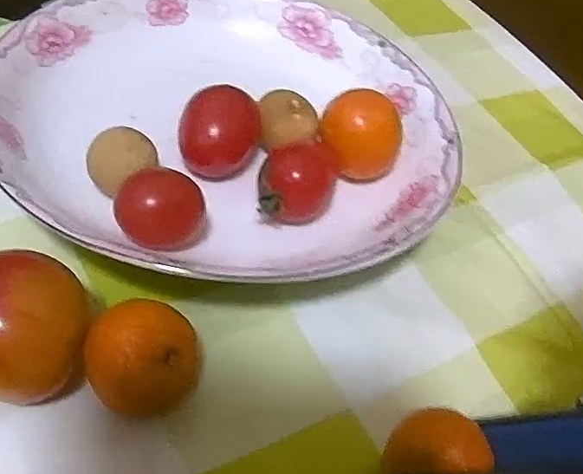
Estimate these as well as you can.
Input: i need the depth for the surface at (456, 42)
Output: Estimated at 37.3 centimeters.
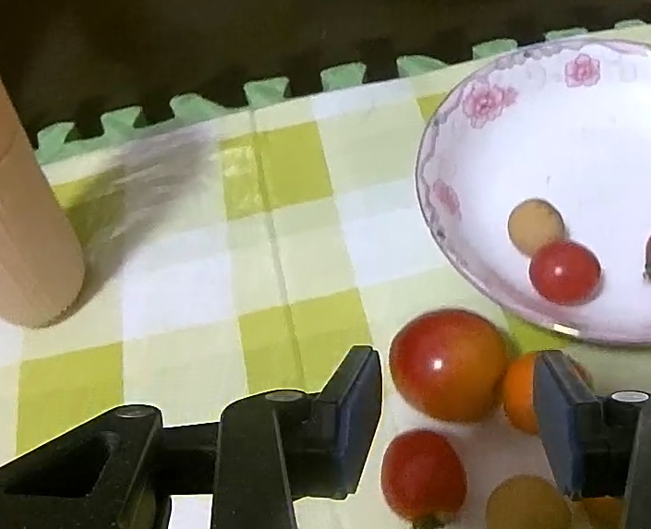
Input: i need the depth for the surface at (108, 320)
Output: Estimated at 31.7 centimeters.
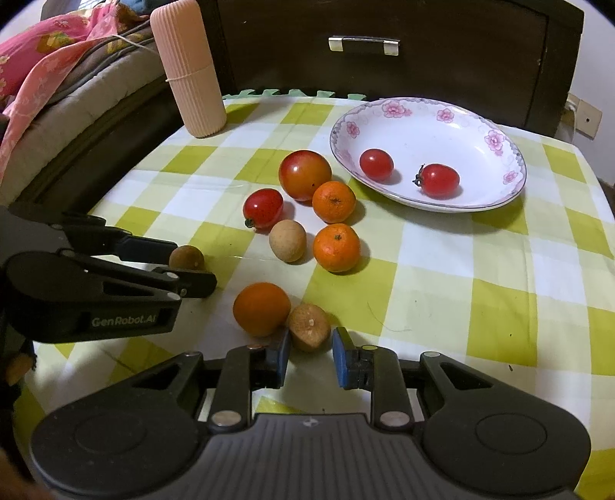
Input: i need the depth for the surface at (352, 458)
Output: Estimated at 4.5 centimeters.
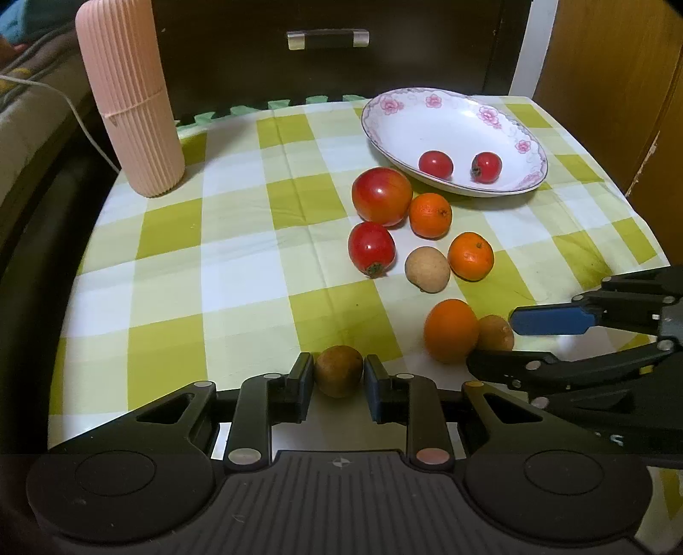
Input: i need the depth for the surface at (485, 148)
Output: Estimated at 28.6 centimeters.
